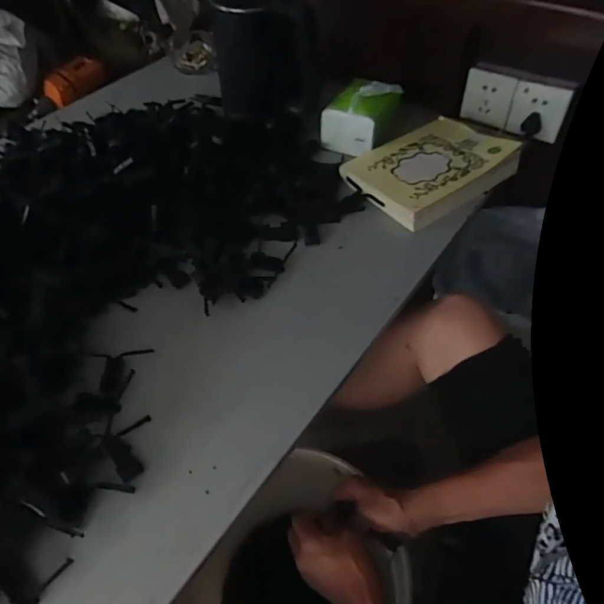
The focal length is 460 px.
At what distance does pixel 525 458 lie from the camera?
0.479m

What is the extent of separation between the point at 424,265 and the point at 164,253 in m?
0.349

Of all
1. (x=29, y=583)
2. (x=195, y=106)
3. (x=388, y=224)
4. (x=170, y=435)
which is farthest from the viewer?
(x=195, y=106)

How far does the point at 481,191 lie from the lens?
0.696 metres

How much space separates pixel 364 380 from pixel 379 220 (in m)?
0.233

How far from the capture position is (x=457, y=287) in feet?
2.706

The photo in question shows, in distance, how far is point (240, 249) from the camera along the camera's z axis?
61.7 centimetres

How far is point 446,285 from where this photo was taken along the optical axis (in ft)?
2.677

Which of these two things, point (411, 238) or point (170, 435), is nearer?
point (170, 435)

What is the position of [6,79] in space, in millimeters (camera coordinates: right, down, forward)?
(-1076, -810, 1663)

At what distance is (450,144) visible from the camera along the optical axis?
74.4 cm

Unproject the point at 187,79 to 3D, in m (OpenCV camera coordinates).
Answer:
(-0.253, -0.490, 1.008)

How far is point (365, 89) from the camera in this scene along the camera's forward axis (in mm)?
732

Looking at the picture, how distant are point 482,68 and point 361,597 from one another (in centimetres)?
81.6

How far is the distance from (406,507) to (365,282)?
27.4cm

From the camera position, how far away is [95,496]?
0.420 m

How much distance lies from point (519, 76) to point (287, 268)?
0.526 metres

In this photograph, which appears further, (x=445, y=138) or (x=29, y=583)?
(x=445, y=138)

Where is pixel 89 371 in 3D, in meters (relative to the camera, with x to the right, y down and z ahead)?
(-0.237, 0.078, 0.511)

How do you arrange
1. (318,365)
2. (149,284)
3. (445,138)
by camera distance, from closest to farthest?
1. (318,365)
2. (149,284)
3. (445,138)

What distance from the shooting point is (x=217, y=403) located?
496mm

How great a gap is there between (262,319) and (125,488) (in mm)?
236

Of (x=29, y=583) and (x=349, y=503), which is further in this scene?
(x=349, y=503)
